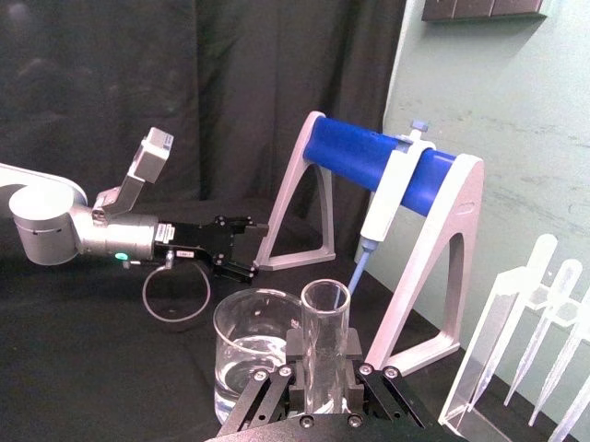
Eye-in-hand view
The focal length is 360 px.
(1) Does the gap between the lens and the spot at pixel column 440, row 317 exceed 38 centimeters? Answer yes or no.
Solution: yes
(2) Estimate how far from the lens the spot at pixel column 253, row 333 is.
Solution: 38.9 centimeters
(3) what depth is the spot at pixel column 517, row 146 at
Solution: 70.8 centimeters
